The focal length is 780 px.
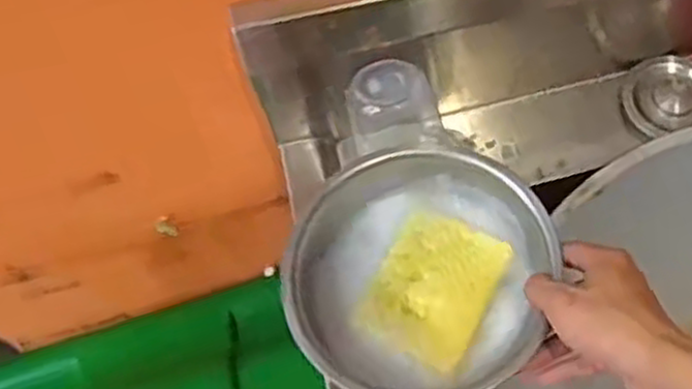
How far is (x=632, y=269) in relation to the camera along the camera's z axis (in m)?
0.461

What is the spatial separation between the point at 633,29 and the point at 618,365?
0.354m

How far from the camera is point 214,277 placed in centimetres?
94.5

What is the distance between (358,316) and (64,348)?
49.9 cm

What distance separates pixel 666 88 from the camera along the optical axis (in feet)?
2.034

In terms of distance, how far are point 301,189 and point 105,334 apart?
0.404 m

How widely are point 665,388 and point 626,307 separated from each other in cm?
4.8

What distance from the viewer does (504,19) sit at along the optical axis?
0.686 meters

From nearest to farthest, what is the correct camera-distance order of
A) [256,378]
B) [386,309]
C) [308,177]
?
[386,309] < [308,177] < [256,378]

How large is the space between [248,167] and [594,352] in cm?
52.6

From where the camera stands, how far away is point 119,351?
91.6 centimetres

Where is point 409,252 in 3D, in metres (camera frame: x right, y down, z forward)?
(0.047, 0.041, 0.563)

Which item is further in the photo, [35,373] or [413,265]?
[35,373]

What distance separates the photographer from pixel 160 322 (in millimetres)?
934

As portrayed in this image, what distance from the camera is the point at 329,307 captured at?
57.5 cm

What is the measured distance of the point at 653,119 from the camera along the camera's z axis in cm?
63.0

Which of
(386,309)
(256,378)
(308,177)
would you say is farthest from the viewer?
(256,378)

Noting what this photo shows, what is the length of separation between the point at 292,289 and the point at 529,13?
332 millimetres

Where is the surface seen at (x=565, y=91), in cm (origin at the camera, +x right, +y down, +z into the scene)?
(18.8, -8.8, 64.7)

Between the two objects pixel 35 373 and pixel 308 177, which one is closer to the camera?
pixel 308 177

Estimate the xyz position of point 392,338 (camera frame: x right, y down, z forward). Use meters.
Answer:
(0.033, 0.096, 0.532)

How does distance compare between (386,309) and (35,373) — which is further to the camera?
(35,373)

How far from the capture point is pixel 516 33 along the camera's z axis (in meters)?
0.688
